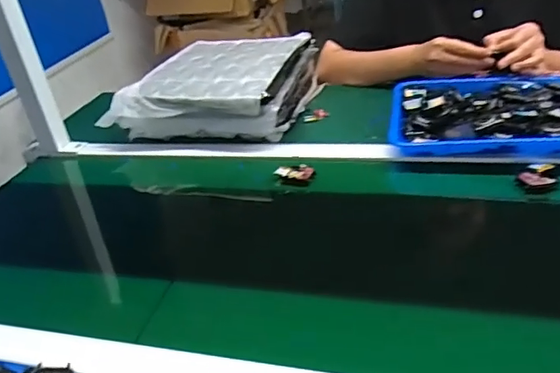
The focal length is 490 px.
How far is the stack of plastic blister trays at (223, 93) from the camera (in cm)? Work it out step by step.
Edges: (110, 103), (323, 86)
True span ~ 40.3 cm
Apparent span = sqrt((323 - 110)**2 + (103 - 86)**2) = 214 px
Depth = focal length * true span / apparent span = 490 * 40.3 / 214 = 92.3 cm
